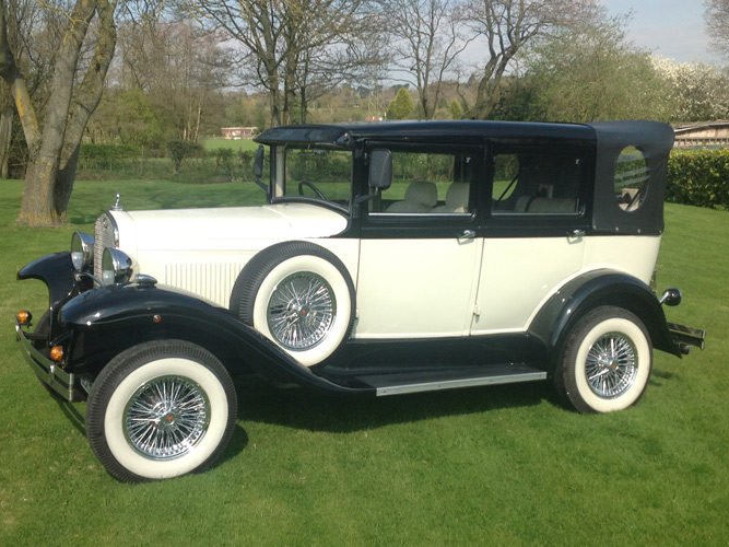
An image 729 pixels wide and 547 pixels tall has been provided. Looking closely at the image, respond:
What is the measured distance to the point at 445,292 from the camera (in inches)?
193

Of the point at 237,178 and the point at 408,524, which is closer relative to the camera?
the point at 408,524

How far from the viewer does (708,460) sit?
4565 millimetres

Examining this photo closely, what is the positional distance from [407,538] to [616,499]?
1.33m

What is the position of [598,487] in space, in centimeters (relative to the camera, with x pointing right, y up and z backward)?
(139, -127, -416)

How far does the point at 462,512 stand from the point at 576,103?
2647cm

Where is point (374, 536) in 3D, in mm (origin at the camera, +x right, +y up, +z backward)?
(50, -1353, -3568)

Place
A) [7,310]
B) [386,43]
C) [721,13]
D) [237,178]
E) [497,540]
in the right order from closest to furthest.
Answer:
[497,540] < [7,310] < [386,43] < [237,178] < [721,13]

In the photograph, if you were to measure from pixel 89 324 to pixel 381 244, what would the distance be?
76.6 inches

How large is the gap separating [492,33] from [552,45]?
8.98ft

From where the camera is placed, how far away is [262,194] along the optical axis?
2189cm

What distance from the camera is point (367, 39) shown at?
1885cm

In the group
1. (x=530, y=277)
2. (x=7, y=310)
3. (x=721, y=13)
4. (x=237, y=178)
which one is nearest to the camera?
(x=530, y=277)

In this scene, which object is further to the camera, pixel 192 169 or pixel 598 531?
pixel 192 169

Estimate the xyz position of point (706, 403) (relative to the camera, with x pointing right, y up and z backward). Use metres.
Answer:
(2.71, -1.03, -5.55)

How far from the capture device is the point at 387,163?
14.5 ft

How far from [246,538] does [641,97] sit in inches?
1116

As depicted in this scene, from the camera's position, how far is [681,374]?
6245 mm

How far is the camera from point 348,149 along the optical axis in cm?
465

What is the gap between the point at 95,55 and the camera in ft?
40.6

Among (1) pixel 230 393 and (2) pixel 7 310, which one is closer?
(1) pixel 230 393

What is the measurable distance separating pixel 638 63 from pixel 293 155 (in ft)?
90.8

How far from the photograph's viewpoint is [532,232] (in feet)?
16.6
